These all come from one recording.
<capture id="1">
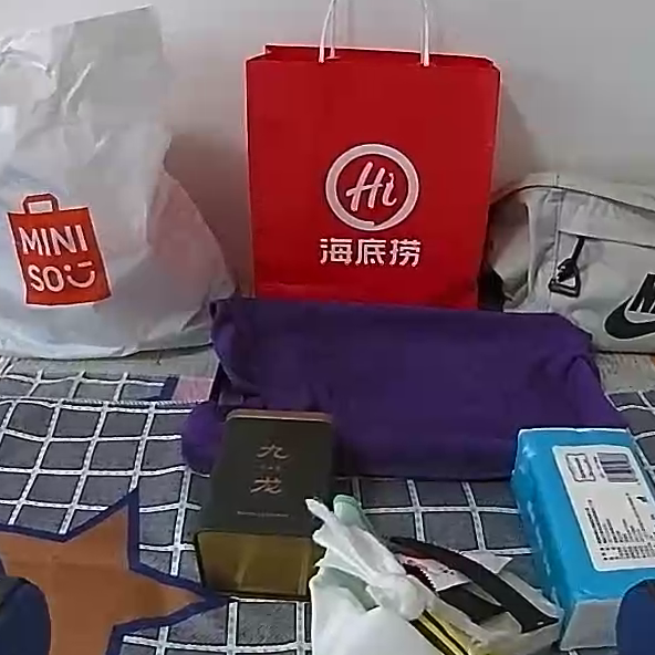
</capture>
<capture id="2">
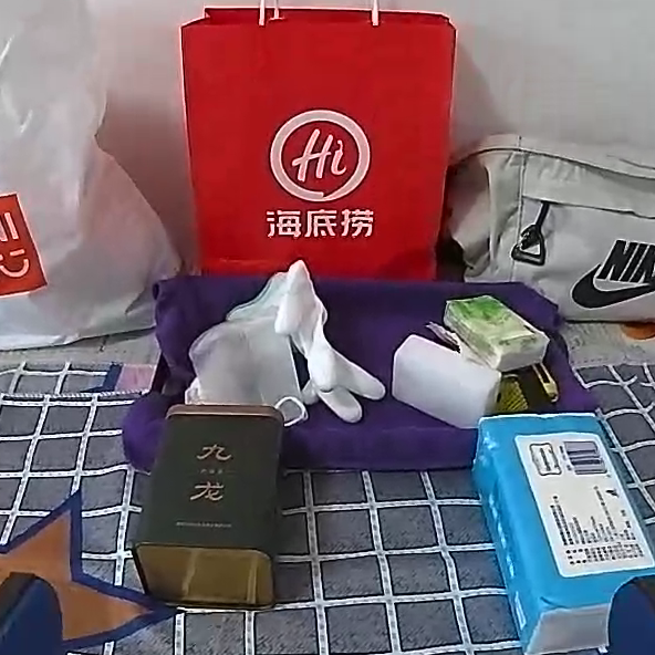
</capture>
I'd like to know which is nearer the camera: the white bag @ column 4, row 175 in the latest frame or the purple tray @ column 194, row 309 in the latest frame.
the white bag

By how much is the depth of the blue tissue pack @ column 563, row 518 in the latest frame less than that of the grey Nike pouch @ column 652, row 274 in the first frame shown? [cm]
25.2 cm

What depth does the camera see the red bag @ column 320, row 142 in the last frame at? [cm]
55.5 cm

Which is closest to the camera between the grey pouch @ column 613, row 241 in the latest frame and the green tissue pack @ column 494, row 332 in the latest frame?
the green tissue pack

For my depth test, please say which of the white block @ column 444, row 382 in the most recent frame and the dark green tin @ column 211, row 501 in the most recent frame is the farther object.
the white block

